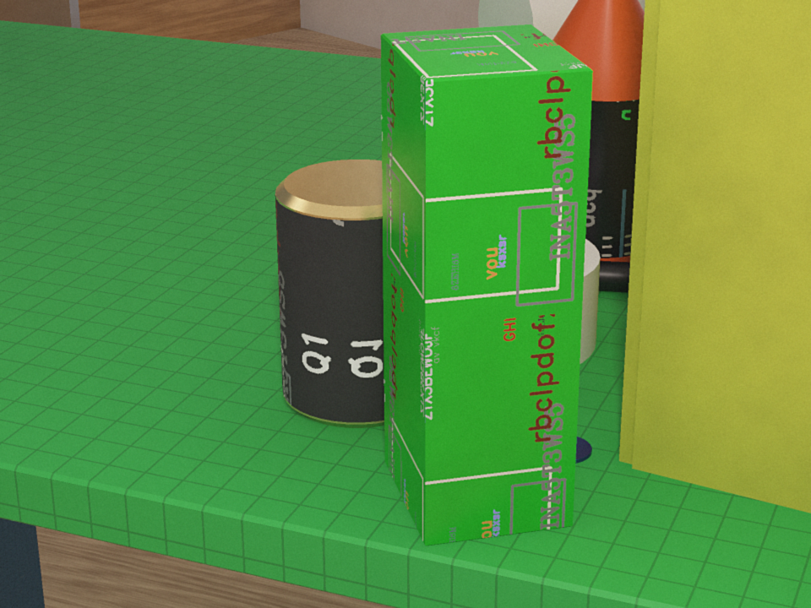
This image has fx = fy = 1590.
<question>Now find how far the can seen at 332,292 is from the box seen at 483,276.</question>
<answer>12.4 centimeters.</answer>
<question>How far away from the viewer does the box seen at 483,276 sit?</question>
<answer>60.8 centimeters.</answer>
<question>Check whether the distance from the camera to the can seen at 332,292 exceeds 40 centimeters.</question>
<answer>Yep.</answer>
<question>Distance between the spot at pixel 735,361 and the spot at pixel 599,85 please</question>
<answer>24.3 centimeters.</answer>
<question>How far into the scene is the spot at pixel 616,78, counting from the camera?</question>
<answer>85.8 centimeters.</answer>
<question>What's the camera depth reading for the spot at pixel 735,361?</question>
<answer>66.6 centimeters.</answer>
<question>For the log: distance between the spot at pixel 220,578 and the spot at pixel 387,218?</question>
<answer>144.1 centimeters.</answer>
